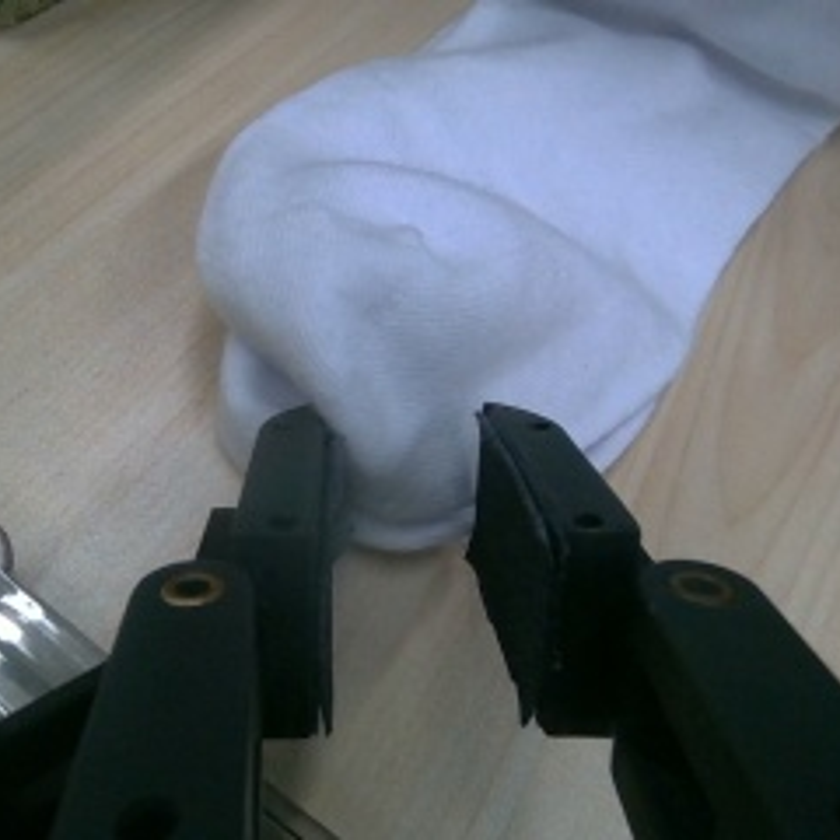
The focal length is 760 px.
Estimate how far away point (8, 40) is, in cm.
14.0
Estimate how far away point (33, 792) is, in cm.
6.1
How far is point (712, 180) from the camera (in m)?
0.166
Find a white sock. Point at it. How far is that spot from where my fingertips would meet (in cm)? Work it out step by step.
Where the fingertips would meet: at (398, 470), depth ≈ 11.4 cm
White sock: at (467, 225), depth ≈ 10.1 cm
Forward = object depth − fingertip depth = 10.1 − 11.4 = -1.3 cm
Right of the fingertips ≈ 0.8 cm
Down from the fingertips ≈ -3.3 cm
Total distance = √(forward² + right² + down²) = √((-1.3)² + 0.8² + (-3.3)²) = 3.6 cm
